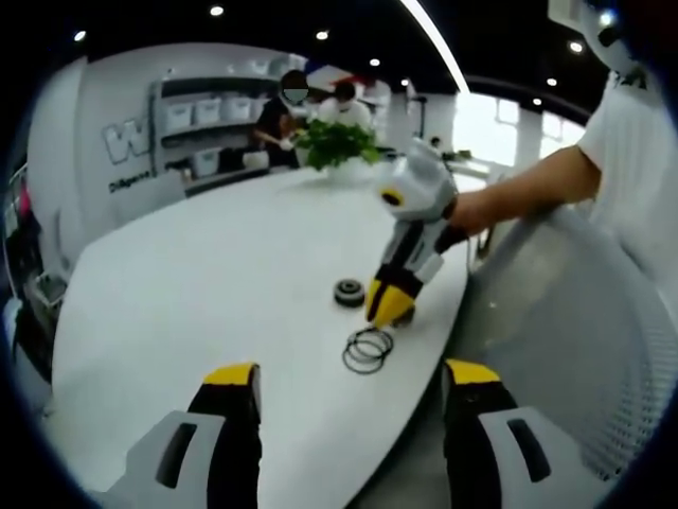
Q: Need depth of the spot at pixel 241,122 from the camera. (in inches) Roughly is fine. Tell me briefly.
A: The spot at pixel 241,122 appears at a camera distance of 71 inches.
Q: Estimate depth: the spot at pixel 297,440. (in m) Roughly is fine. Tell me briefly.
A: From where the picture was taken, the spot at pixel 297,440 is about 0.14 meters away.
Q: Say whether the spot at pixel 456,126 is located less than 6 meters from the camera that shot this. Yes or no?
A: yes
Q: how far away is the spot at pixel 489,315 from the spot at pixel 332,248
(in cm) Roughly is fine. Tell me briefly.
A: Between the spot at pixel 332,248 and the spot at pixel 489,315, the distance is 30 centimeters.
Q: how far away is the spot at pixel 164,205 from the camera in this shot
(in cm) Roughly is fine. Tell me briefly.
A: The spot at pixel 164,205 appears at a camera distance of 90 centimeters.
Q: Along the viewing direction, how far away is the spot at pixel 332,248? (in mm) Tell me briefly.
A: The z-distance from the camera to the spot at pixel 332,248 is 437 millimeters.
